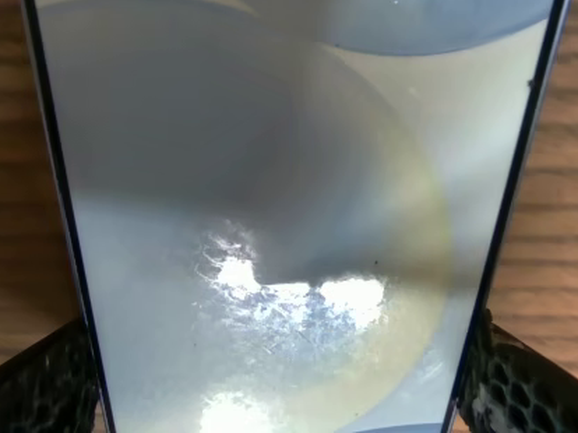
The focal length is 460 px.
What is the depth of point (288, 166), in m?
0.072
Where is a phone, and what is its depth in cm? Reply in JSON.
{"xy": [293, 74], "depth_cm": 6.6}
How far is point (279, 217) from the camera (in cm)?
7.5
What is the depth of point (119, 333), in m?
0.083
